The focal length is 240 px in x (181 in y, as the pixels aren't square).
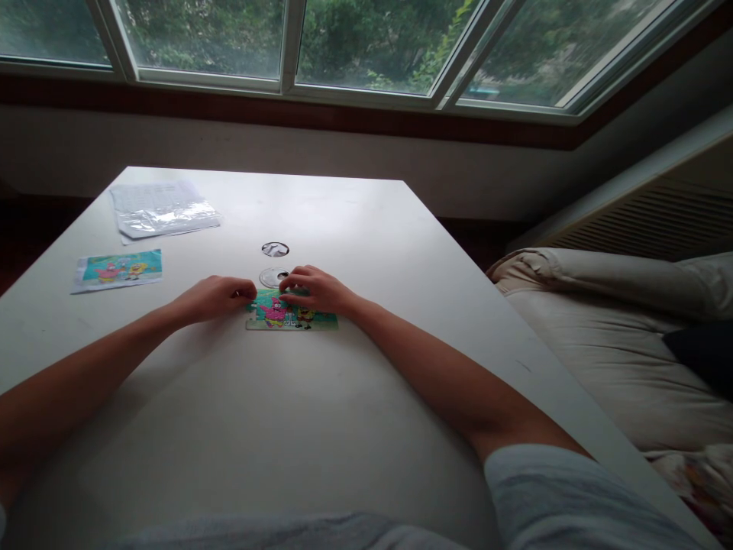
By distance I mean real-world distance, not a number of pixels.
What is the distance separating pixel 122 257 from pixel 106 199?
0.283 m

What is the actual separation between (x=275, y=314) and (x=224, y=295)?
0.108m

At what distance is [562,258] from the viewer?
1.382m

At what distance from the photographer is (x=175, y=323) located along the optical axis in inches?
9.48

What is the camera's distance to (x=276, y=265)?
0.455 meters

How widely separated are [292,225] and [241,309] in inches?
12.86

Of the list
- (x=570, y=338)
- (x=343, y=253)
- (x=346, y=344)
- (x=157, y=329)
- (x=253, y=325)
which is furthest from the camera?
(x=570, y=338)

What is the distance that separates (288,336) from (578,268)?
1432mm

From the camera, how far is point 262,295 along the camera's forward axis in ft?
1.297

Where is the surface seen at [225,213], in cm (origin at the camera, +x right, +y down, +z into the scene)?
(-34.0, -20.8, 51.9)

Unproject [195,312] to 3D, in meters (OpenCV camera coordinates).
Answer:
(-0.216, 0.067, 0.260)

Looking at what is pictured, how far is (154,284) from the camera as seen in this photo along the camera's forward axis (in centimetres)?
33.4

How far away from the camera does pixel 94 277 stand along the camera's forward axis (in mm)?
298

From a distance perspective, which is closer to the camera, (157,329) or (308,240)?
(157,329)

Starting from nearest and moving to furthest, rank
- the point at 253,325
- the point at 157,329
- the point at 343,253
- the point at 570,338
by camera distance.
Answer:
the point at 157,329, the point at 253,325, the point at 343,253, the point at 570,338

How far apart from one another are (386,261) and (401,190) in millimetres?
438

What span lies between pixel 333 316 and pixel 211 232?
0.367 metres

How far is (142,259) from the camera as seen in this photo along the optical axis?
1.162 ft

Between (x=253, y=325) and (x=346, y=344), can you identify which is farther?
(x=346, y=344)

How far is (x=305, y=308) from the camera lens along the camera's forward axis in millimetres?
408

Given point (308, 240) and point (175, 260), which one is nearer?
point (175, 260)

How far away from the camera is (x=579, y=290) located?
1.470 meters

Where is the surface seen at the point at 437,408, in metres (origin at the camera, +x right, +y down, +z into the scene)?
(0.081, 0.219, 0.345)
